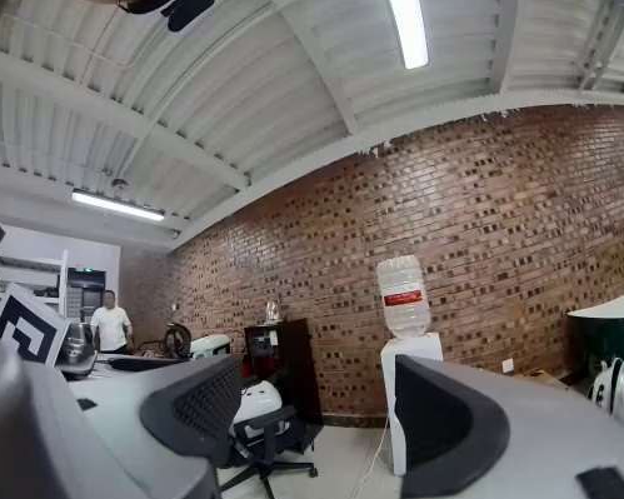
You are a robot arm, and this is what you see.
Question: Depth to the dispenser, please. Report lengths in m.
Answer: 0.781

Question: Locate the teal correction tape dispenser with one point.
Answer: No teal correction tape dispenser in view

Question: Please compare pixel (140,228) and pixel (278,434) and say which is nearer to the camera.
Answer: pixel (278,434)

